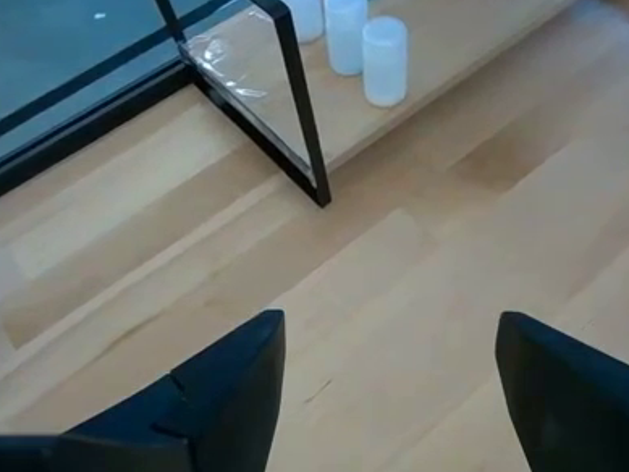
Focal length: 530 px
Please give distance of the spot at x=346, y=220 from the spot at x=589, y=328. In inches, please. 7.6
Which is closer to the camera if you compare the spot at x=23, y=107 and the spot at x=540, y=181? spot at x=540, y=181
Give me the direct distance from the spot at x=59, y=73 to the spot at x=329, y=270. In inches, please. 72.5
How far away from the viewer does the spot at x=346, y=220 sit? In inches, please. 16.4
How far away from the viewer does the spot at x=589, y=328 sit? In inches, please. 13.6
